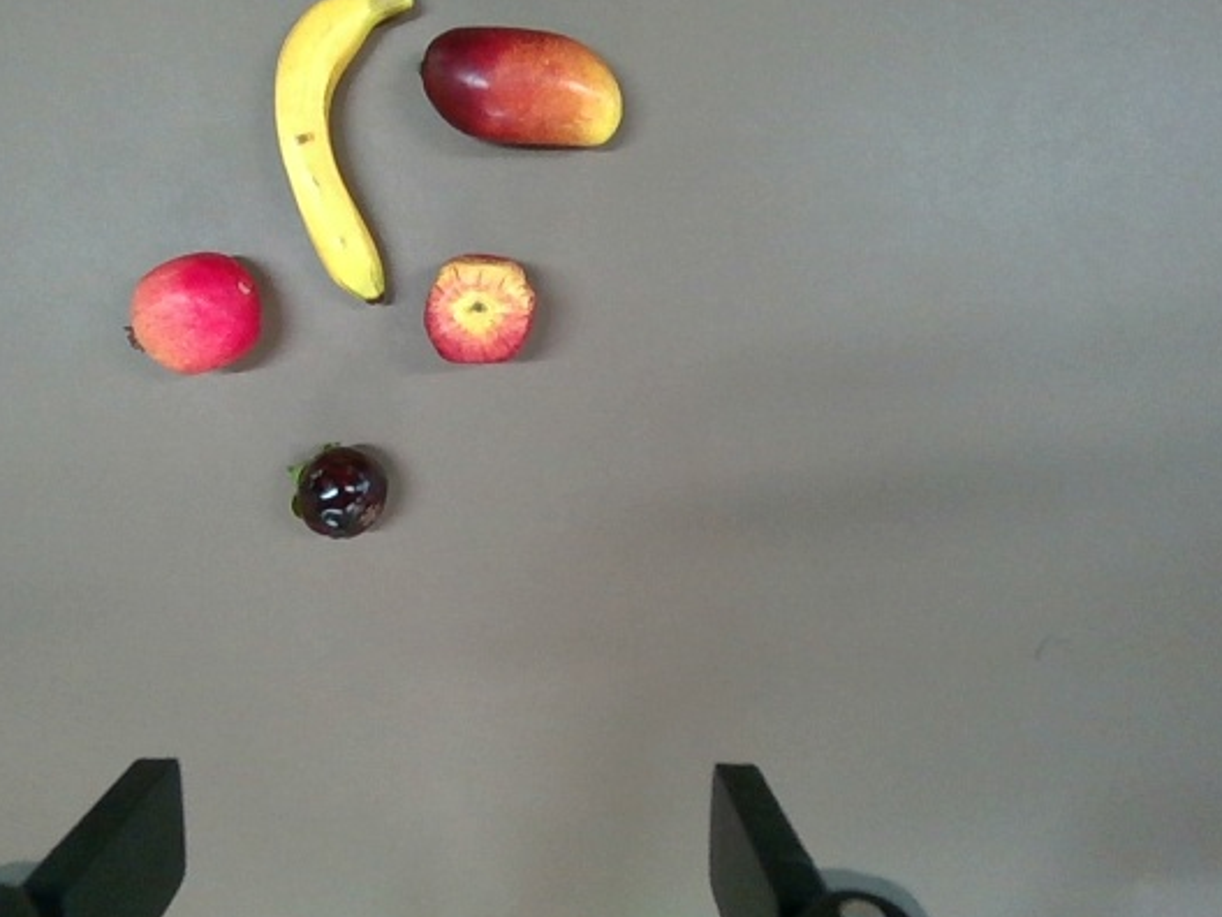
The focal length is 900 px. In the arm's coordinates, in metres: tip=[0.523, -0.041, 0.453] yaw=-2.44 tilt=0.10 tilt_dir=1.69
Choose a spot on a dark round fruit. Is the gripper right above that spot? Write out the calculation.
Dark round fruit: at (343, 482)
Spot straight below the gripper: (523, 449)
Gap right in the picture ≈ -0.115 m
Gap up in the picture ≈ -0.014 m
Picture right, in the arm's axes = (cos(yaw), sin(yaw)) = (cos(-2.44), sin(-2.44)) = (-0.764, -0.645)
Picture up, in the arm's axes = (-sin(yaw), cos(yaw)) = (0.645, -0.764)
Move = gap right · picture right + gap up · picture up = -0.115 · (-0.764, -0.645) + (-0.014) · (0.645, -0.764) = (0.079, 0.085) m
Target = tip + move = (0.523, -0.041) + (0.079, 0.085) = (0.602, 0.044) m
Length of the move = √(0.079² + 0.085²) = 0.116 m
Lined up (within 0.02 m)? 0.116 ≥ 0.02, so no
